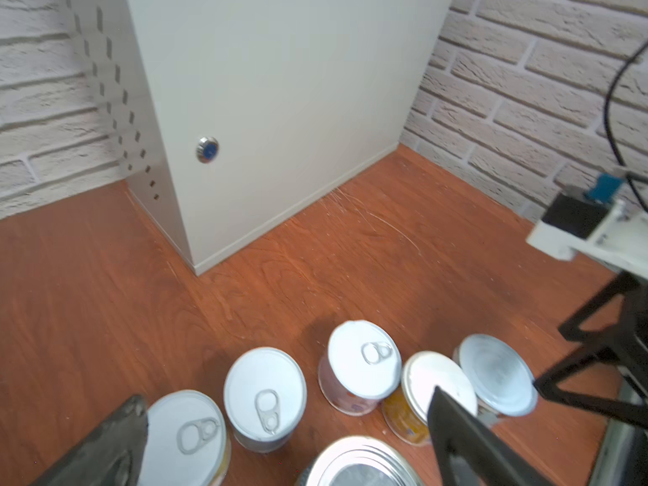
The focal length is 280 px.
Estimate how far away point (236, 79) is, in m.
0.275
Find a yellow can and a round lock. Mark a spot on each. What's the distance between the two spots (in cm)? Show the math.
Yellow can: pixel (429, 369), depth ≈ 27.4 cm
Round lock: pixel (207, 146), depth ≈ 29.1 cm
Gap across the image ≈ 30.0 cm
Depth gap = 29.1 - 27.4 = 1.7 cm
Total distance = √(gap across the image² + depth gap²) = √(30.0² + 1.7²) = 30.0 cm
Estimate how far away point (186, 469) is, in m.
0.220
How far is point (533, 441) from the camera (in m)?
0.311
